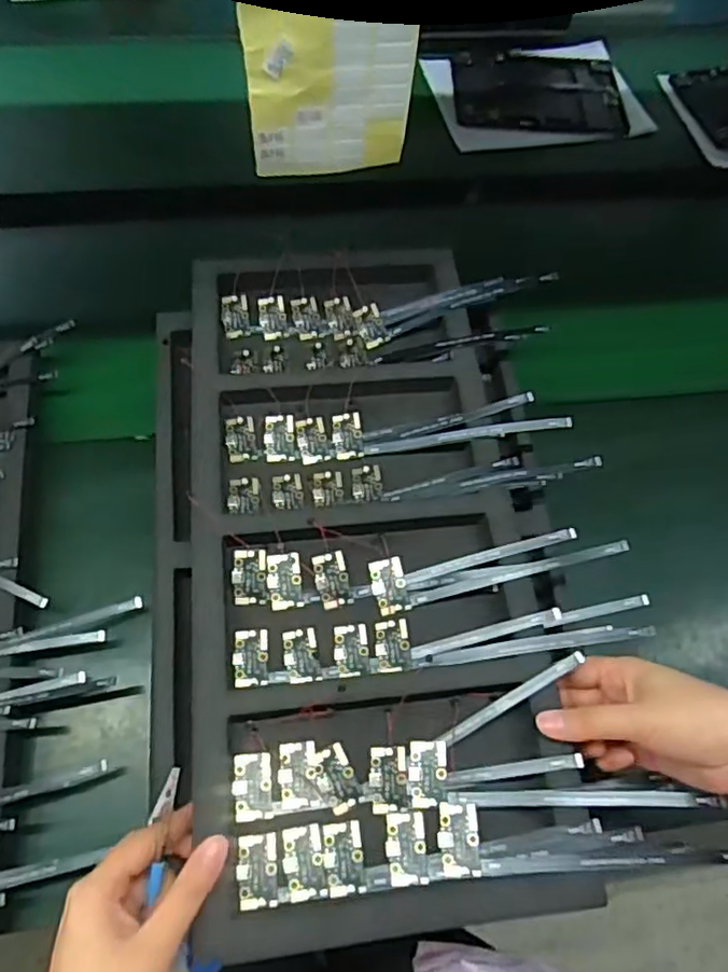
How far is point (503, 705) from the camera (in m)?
0.401
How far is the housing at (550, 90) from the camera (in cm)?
90.9
